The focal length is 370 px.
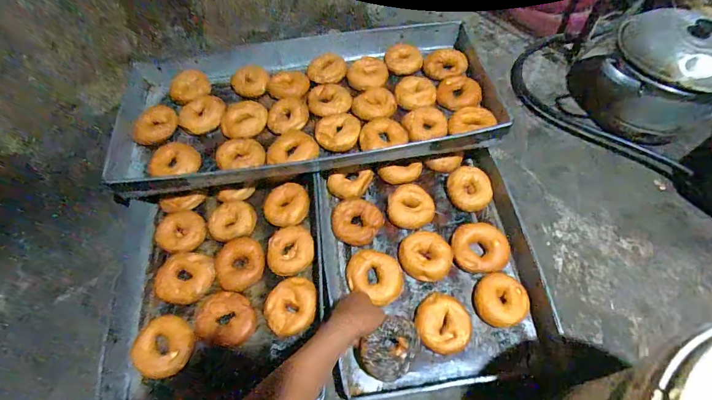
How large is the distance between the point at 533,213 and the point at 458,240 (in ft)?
0.59

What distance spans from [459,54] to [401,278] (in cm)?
55.5

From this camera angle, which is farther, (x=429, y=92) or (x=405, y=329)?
(x=429, y=92)

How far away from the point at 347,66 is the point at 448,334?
0.64 meters

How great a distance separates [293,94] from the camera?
84.0 cm

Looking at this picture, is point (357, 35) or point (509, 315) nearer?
point (509, 315)

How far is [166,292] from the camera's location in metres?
0.69

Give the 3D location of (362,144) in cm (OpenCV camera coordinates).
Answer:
(1.3, -11.5, 76.5)

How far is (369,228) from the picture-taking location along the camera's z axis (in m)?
0.75

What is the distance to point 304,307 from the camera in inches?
26.01

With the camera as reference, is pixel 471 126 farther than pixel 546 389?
Yes

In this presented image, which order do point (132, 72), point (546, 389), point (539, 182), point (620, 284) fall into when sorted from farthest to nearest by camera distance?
1. point (132, 72)
2. point (539, 182)
3. point (620, 284)
4. point (546, 389)

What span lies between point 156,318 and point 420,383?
492 millimetres

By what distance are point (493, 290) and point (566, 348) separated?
0.484ft

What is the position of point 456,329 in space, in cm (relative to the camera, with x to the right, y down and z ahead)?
(17.2, 22.0, 62.8)

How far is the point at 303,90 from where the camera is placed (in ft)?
2.79

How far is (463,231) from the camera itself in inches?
28.07

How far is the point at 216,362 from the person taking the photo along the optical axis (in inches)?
25.44

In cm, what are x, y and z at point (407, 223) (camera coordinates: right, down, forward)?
(10.4, 4.8, 74.7)

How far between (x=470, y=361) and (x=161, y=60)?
95.0 cm

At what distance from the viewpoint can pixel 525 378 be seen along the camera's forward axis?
23.52 inches

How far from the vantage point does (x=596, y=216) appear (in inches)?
29.65

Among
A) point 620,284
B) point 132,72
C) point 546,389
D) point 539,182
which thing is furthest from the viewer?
point 132,72
